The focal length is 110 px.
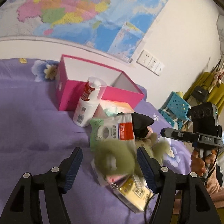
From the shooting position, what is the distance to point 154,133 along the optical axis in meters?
0.265

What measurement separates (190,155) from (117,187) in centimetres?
48.7

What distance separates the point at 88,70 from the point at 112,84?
155 mm

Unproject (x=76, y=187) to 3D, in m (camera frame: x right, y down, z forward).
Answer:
(-0.060, 0.123, 0.135)

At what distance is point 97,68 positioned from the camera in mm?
400

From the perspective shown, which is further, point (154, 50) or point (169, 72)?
point (169, 72)

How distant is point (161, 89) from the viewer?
79.8 cm

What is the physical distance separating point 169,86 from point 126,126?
80.7 cm

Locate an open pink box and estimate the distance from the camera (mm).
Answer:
(68,96), 234 mm

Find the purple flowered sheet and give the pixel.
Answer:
(14, 129)

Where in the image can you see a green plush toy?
[116,160]

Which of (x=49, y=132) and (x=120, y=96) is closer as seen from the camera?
(x=49, y=132)

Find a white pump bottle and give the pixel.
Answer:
(85, 110)

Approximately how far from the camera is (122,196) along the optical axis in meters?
0.140

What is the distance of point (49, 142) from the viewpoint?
6.78 inches

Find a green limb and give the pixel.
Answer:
(161, 144)

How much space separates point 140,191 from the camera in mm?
154

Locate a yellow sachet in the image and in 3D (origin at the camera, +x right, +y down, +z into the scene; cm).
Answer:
[131,191], at (3.7, 14.1, 14.8)

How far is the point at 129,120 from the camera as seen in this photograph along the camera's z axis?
0.201 metres

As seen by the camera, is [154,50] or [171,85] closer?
[154,50]

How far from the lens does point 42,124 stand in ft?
0.633

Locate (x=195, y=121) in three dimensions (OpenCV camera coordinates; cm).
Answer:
(22.5, 2.1, 21.8)

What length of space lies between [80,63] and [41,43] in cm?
18.8
